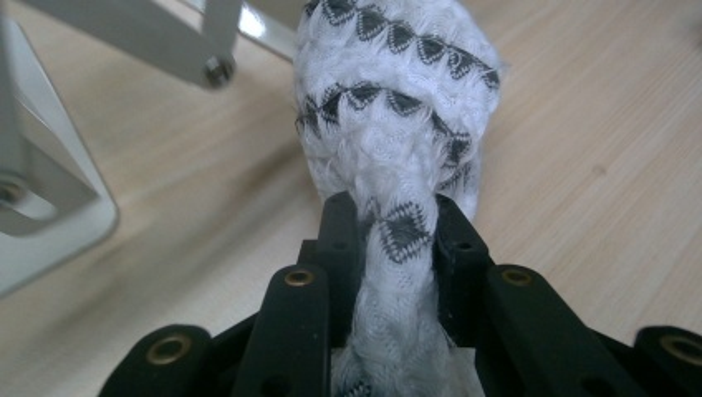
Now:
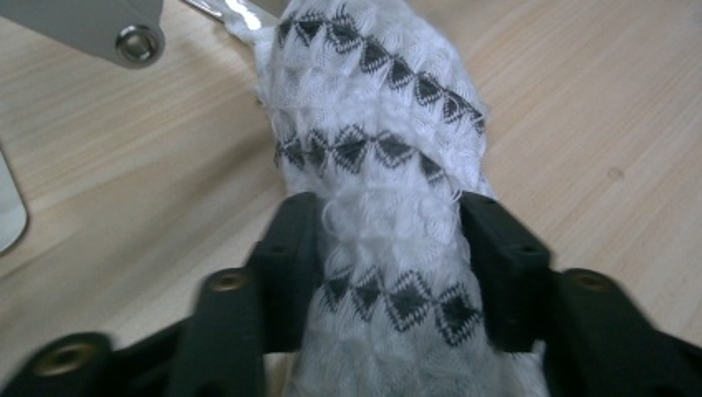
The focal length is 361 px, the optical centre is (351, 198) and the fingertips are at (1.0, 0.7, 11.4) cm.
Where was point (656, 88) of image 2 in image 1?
[636, 95]
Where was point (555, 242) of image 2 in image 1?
[547, 228]
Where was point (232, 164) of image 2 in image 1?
[276, 166]
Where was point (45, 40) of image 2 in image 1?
[127, 61]
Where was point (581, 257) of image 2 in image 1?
[569, 240]
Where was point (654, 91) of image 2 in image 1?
[634, 98]
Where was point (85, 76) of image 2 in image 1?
[152, 93]
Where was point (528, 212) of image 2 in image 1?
[525, 203]
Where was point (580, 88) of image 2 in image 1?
[569, 97]
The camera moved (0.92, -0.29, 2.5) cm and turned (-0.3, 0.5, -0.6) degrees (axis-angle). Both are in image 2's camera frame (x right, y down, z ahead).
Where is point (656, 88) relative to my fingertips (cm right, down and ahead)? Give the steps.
Match in image 1: (636, 95)
Lens distortion: small
With the camera's turn undone = (636, 95) rotated by (0.3, -0.5, 0.6) degrees = (632, 97)
Disparity in x = 632 − 656 = -24 px
Pixels from centre = 632 − 351 = 281 px
Depth = (focal length × move right − pixels from centre × move ahead) ÷ disparity = (361 × 0.92 − 281 × 2.5) ÷ (-24) = (332.12 − 702.5) ÷ (-24) = -370.38 ÷ (-24) = 15.4 cm
Right of the camera ≈ 13.2 cm
Down from the camera ≈ -4.8 cm
From the fingertips = (right, down, depth) − fingertips = (13.2, -4.8, 15.4) − (1.0, 0.7, 11.4) = (12.2, -5.5, 4.0) cm
Is that point where the fingertips would close? no
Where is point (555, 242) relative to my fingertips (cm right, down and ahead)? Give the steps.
Match in image 1: (547, 228)
Lens distortion: small
With the camera's turn undone = (547, 228) rotated by (0.3, -0.5, 0.6) degrees = (543, 228)
Disparity in y = 228 − 242 = -14 px
Pixels from centre = 228 − 198 = 30 px
Depth = (focal length × move down − pixels from centre × move ahead) ÷ disparity = (361 × (-0.29) − 30 × 2.5) ÷ (-14) = (-104.69 − 75) ÷ (-14) = -179.69 ÷ (-14) = 12.8 cm
Right of the camera = (x − centre x) × depth ÷ focal length = (555 − 351) × 12.8 ÷ 361 = 7.2 cm
Down from the camera = (y − centre y) × depth ÷ focal length = (242 − 198) × 12.8 ÷ 361 = 1.6 cm
From the fingertips = (right, down, depth) − fingertips = (7.2, 1.6, 12.8) − (1.0, 0.7, 11.4) = (6.2, 0.9, 1.4) cm
Is that point where the fingertips would close? no
